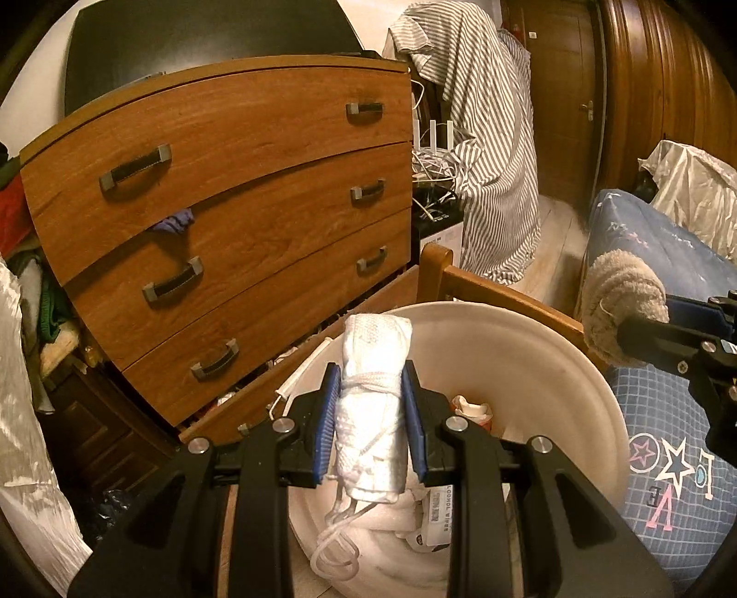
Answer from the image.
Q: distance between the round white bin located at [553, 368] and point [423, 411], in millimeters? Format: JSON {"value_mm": 188}
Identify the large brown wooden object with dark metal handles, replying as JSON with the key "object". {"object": "chest of drawers"}
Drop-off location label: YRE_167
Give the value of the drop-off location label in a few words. YRE_167
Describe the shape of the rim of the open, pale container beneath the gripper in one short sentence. The rim is round.
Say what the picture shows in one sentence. A gripper holds a rolled white cloth item over an open off-white container in a cluttered bedroom, with wooden furniture behind it and a blue patterned bed on the right.
